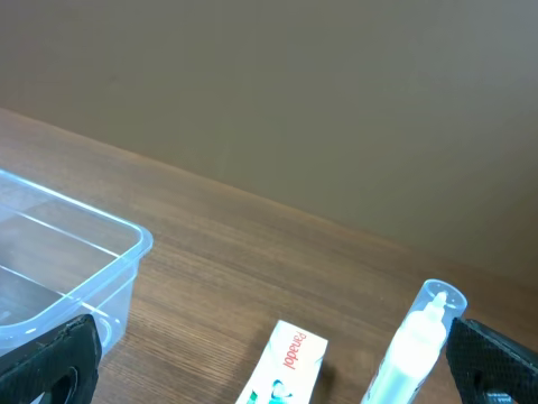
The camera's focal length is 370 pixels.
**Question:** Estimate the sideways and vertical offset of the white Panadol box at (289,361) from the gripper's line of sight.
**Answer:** About 0.2 inches to the right and 6.9 inches down.

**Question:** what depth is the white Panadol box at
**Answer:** It's roughly 11.9 inches from the lens.

